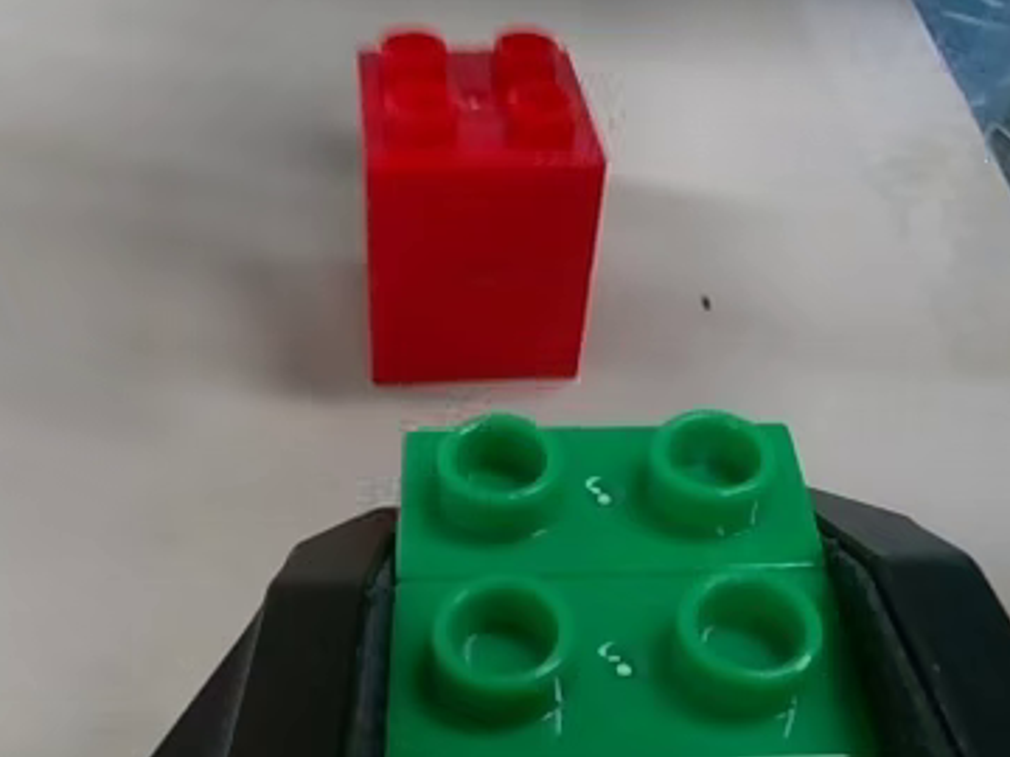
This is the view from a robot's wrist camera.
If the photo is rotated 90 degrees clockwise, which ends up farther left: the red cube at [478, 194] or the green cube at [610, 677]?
The green cube

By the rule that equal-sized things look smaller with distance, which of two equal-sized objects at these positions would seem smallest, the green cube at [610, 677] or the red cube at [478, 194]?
The red cube

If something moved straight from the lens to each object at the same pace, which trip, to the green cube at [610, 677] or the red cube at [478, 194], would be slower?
The red cube

